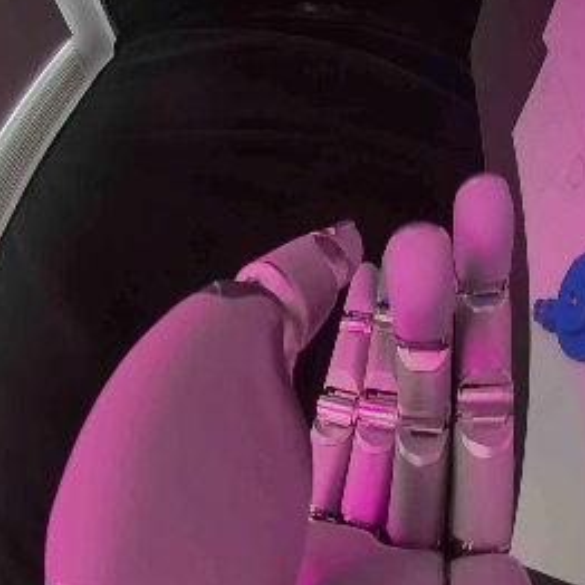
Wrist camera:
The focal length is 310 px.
<question>Which is nearer in depth, the point at [510, 150] or the point at [400, 119]?</question>
<answer>Pretty sure it's the point at [510, 150].</answer>
<question>How far away from the viewer does the point at [63, 304] sit?</question>
<answer>Looks like 721 millimeters.</answer>
<question>what is the distance from camera to the point at [74, 88] minus the distance to the point at [132, 193]</question>
<answer>The point at [74, 88] sits 272 millimeters further back.</answer>
